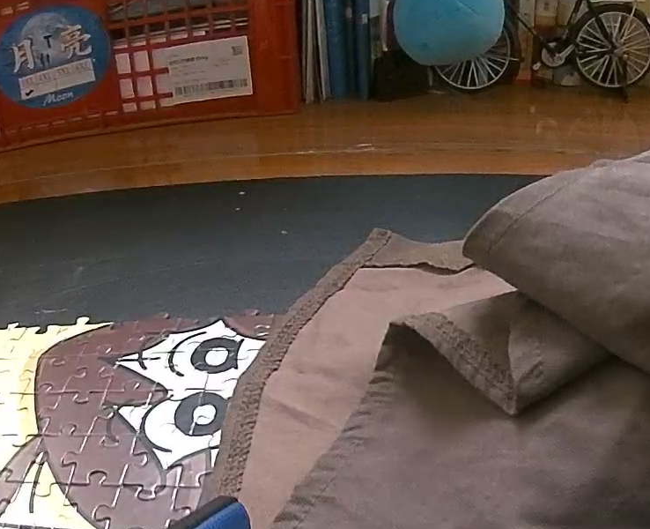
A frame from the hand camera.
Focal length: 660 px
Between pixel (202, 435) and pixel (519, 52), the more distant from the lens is pixel (519, 52).
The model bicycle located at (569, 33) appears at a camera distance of forty-four centimetres.
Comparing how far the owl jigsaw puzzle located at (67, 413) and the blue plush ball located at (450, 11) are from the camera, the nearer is the owl jigsaw puzzle.
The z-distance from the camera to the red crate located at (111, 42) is forty-four centimetres.
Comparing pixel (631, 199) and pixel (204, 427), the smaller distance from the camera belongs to pixel (631, 199).
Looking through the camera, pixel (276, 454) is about eighteen centimetres away.
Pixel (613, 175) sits sixteen centimetres from the camera.
